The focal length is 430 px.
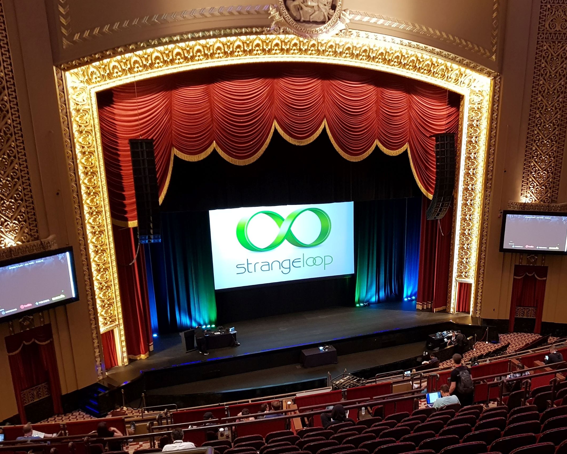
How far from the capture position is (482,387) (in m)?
6.48

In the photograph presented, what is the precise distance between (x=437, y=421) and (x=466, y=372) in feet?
4.58

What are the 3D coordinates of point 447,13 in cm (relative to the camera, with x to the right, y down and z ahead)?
(324, -422, 857)

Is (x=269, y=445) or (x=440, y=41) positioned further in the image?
(x=440, y=41)

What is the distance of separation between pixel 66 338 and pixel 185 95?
483cm

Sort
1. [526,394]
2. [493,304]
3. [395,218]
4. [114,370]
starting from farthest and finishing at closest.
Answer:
[395,218] → [493,304] → [114,370] → [526,394]

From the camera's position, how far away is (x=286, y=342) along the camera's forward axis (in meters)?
9.36

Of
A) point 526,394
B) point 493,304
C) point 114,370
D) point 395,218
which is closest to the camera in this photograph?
point 526,394

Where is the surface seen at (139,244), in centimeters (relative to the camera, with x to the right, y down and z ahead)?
(-274, 33, 824)

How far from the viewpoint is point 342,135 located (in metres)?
9.28

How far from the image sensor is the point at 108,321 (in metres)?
8.11

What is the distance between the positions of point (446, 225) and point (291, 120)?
4.66 m

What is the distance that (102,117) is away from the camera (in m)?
7.73

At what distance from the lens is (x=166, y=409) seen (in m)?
7.20

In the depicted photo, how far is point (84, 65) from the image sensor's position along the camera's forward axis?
7.10 meters

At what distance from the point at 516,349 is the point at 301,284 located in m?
5.04

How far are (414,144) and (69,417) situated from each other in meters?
8.70

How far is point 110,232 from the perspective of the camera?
7.99m

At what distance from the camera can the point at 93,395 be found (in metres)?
7.47

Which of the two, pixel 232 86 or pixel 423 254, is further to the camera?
pixel 423 254

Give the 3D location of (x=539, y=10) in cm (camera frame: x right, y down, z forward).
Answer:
(516, -435, 875)

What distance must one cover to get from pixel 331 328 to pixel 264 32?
21.1 feet
